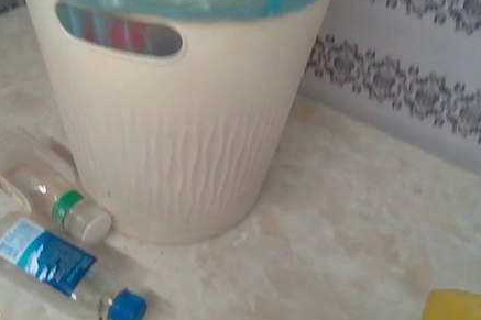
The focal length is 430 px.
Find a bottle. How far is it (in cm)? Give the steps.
Location: (51, 266)
Endpoints: (49, 302), (82, 245)
Apparent size = sqrt((82 - 49)**2 + (302 - 245)**2) = 66 px
Physical size ~ 5.6 cm
Depth = focal length * physical size / apparent size = 430 * 5.6 / 66 = 36.5 cm
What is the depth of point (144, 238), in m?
0.456
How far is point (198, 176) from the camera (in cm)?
37.4
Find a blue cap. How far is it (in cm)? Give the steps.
Location: (129, 307)
Endpoints: (112, 302), (142, 318)
Apparent size = sqrt((142 - 112)**2 + (318 - 302)**2) = 34 px
Physical size ~ 3.0 cm
Depth = focal length * physical size / apparent size = 430 * 3.0 / 34 = 37.9 cm
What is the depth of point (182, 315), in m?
0.411
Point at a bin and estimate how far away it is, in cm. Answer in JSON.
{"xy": [173, 134], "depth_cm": 33.1}
